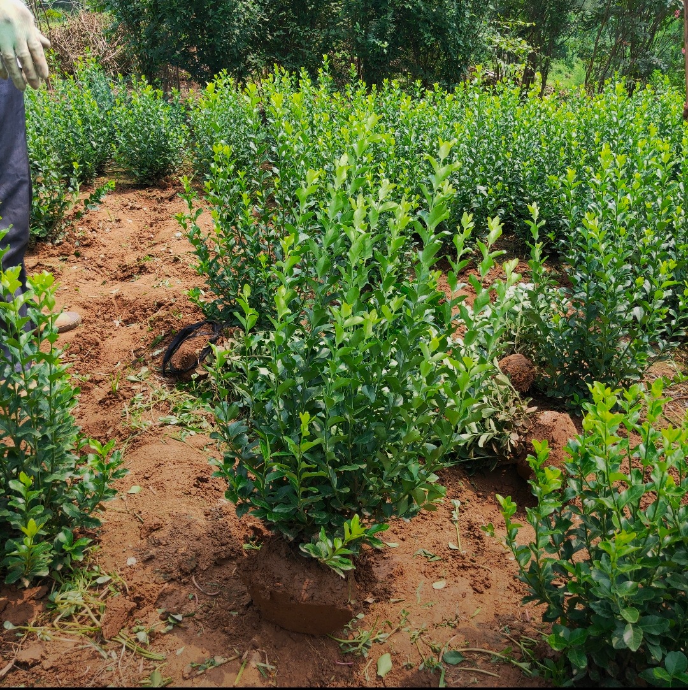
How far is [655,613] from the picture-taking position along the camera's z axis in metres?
1.79

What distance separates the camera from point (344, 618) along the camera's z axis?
2109mm

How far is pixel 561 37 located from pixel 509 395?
16.8 m

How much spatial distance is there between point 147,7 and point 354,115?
6.86 m

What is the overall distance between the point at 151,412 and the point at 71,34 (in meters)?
15.0

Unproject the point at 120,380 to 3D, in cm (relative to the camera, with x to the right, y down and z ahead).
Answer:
(-129, 20, 362)

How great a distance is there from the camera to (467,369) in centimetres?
209

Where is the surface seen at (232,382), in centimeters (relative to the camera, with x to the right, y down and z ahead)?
(-55, 19, 311)

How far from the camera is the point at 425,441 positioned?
7.84 feet

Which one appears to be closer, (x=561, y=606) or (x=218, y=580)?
(x=561, y=606)

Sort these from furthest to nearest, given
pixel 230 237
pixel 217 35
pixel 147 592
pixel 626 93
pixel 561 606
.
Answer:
pixel 217 35, pixel 626 93, pixel 230 237, pixel 147 592, pixel 561 606

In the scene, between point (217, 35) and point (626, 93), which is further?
point (217, 35)

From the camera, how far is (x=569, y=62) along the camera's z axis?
19.2m

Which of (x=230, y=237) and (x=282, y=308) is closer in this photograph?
(x=282, y=308)

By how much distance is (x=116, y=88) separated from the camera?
8867 millimetres

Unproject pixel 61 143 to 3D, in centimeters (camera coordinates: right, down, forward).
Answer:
(-281, -201, 625)

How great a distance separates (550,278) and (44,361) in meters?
2.47

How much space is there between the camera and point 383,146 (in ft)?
15.8

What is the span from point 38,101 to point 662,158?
6400 mm

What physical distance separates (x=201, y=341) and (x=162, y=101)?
15.8 feet

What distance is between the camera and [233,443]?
2135 millimetres

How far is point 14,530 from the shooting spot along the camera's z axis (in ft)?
7.43

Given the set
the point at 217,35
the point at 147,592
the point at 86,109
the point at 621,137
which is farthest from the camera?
the point at 217,35
